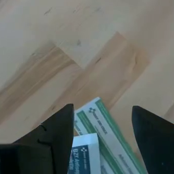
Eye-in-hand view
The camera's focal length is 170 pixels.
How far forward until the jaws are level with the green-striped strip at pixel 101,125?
approx. 33 mm
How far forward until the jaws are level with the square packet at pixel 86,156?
approx. 20 mm
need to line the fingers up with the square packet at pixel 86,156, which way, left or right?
left
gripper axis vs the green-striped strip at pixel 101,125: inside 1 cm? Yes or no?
no
